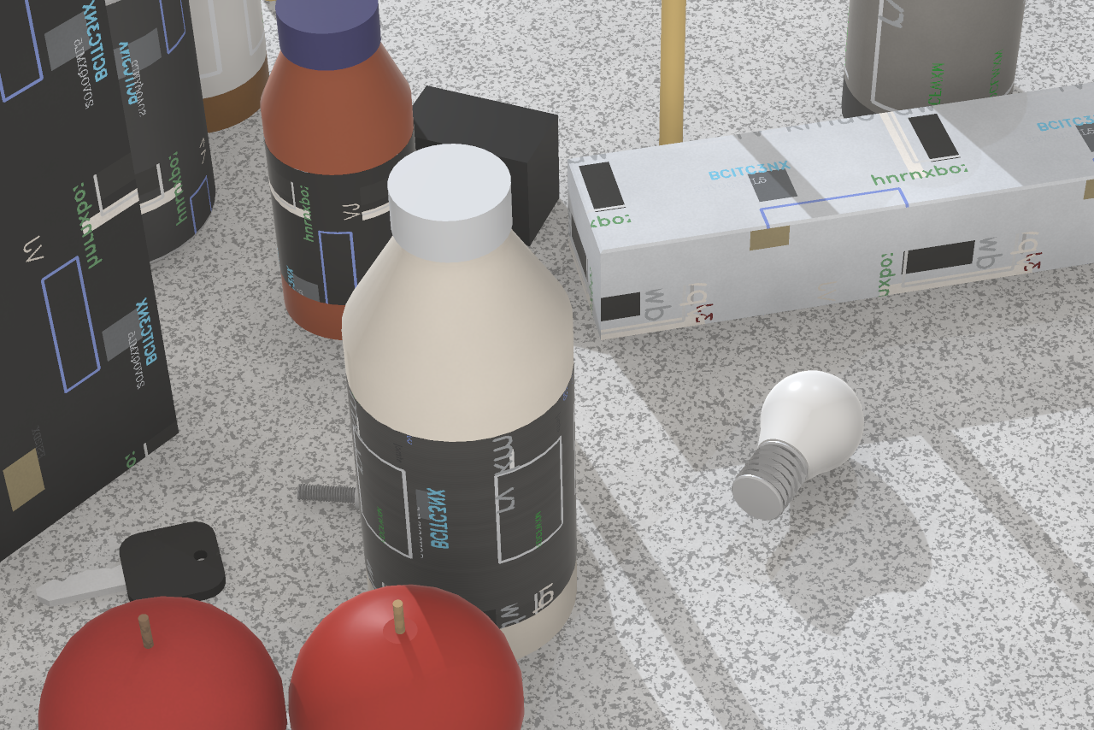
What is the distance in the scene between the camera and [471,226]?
0.582 m

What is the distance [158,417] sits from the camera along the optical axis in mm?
727

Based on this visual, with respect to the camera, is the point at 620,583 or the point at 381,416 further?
the point at 620,583

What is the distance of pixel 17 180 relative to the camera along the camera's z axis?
25.02 inches

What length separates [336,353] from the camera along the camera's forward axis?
76.4cm

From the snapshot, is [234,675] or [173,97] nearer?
[234,675]

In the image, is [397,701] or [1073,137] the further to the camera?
[1073,137]

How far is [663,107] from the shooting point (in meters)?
0.823

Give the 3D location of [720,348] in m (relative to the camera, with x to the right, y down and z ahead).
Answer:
(0.055, -0.005, 0.762)

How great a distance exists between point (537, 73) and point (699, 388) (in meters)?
0.172

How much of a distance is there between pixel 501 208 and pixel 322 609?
0.156 meters

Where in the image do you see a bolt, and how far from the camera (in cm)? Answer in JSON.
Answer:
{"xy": [328, 493], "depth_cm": 71.2}

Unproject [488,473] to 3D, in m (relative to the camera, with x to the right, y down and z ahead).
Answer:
(-0.015, 0.027, 0.618)

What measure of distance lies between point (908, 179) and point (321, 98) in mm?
188

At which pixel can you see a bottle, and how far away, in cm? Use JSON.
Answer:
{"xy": [332, 151], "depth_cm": 71.6}

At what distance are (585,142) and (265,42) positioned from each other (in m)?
0.119

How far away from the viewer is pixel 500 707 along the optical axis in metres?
0.608

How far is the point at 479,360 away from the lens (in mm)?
598

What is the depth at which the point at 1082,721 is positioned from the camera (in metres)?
0.652
